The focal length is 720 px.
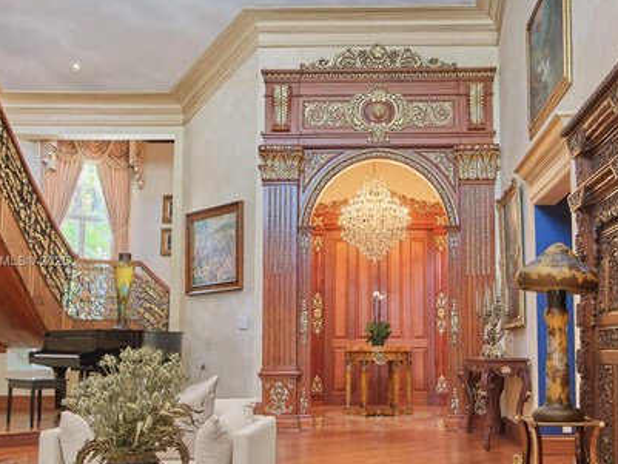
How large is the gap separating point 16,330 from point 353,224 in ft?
15.2

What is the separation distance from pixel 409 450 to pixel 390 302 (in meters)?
5.00

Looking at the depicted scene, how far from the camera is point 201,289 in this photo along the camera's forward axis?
9.63 metres

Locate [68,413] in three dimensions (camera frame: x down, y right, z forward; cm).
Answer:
(112, -147, 447)

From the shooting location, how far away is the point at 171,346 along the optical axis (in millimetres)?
8890

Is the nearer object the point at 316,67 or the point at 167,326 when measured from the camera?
the point at 316,67

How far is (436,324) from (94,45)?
6.45 metres

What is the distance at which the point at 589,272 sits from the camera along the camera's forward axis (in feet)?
13.1

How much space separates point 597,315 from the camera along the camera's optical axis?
434 cm

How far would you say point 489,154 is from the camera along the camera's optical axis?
8689 mm

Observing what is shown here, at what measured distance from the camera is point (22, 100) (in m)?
11.0

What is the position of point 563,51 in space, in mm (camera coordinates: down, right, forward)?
(-1390, 1959, 5437)

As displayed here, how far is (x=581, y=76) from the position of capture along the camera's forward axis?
5.01 meters

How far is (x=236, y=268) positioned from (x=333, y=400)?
11.4 ft

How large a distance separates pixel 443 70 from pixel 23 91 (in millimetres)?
6170

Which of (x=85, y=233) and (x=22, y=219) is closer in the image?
(x=22, y=219)

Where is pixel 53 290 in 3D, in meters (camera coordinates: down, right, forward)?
(0.75, -3.23, 9.35)

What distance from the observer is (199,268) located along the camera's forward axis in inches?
383

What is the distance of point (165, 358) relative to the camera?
28.3 feet

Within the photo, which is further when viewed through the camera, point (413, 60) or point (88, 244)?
point (88, 244)

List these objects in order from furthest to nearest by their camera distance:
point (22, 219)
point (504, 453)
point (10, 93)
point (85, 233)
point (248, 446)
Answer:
point (85, 233), point (10, 93), point (22, 219), point (504, 453), point (248, 446)

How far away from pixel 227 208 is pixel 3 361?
389cm

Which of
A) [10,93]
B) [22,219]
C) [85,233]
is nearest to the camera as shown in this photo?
[22,219]
